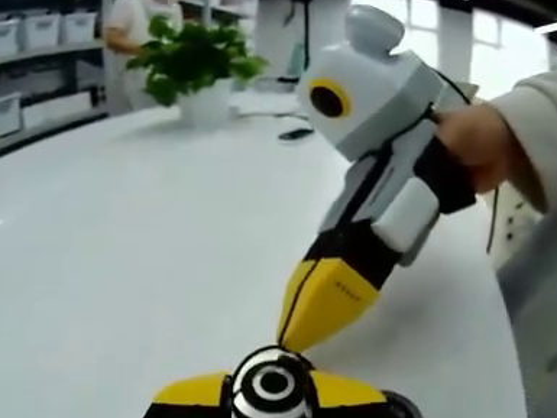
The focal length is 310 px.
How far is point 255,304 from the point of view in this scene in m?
0.20

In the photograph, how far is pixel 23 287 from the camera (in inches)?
7.60

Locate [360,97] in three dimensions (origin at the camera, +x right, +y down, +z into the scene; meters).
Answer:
(0.045, -0.061, 0.156)

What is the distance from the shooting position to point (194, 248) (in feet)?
0.86

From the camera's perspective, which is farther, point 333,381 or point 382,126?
point 382,126

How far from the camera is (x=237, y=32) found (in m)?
0.72

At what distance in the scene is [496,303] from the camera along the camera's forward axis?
20.1cm

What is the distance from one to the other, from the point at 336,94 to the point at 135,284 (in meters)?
0.20

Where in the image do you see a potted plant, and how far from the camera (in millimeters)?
[198,57], 661 millimeters

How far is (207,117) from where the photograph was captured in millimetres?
762

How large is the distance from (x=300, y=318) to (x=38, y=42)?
7.634 ft

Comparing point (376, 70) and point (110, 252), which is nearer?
point (376, 70)

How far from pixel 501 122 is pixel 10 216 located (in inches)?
21.56

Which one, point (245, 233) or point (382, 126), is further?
point (245, 233)

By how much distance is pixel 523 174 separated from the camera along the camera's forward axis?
0.569ft

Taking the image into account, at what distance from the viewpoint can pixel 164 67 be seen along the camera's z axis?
2.173 ft

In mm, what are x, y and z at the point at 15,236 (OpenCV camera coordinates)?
(-310, 26, 264)

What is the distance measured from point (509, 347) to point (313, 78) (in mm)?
226
